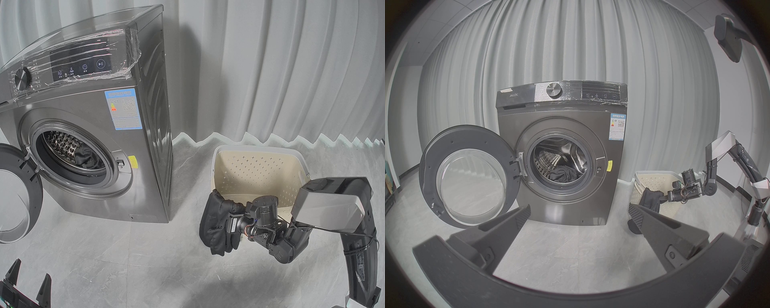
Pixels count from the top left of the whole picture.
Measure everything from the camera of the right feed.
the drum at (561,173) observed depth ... 64 centimetres
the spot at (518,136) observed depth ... 45 centimetres
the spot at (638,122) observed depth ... 91 centimetres
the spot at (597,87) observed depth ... 36 centimetres
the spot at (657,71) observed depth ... 70 centimetres
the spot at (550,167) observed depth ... 67 centimetres
